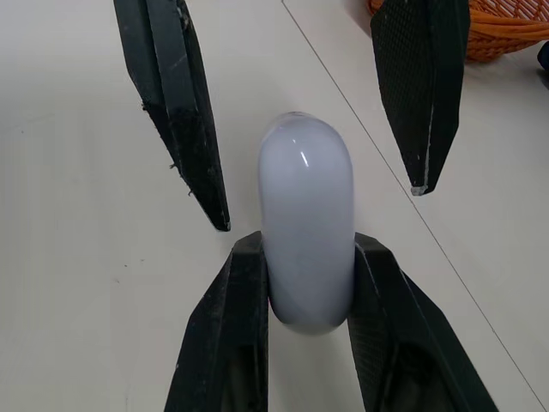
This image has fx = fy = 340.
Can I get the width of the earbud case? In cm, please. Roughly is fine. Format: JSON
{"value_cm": 2}
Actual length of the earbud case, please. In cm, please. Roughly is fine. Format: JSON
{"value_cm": 5}
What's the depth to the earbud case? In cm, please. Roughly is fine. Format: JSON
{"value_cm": 7}
